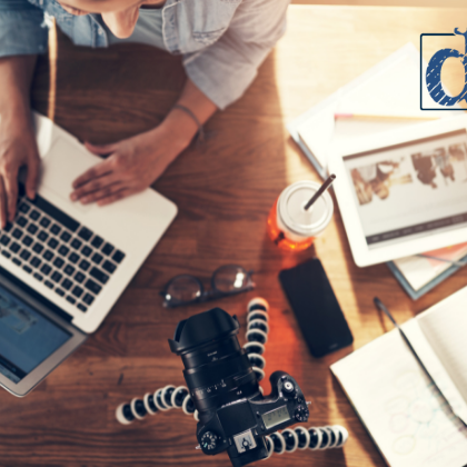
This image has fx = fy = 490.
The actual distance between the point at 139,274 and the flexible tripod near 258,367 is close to 223 mm.
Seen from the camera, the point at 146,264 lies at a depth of 758 mm.
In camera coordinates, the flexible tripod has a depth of 665 mm.
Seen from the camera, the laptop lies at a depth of 734 mm.
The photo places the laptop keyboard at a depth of 742 mm.
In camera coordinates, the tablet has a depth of 726 mm.
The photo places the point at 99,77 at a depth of 799 mm.
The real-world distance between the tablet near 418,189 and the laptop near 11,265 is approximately 611 mm.
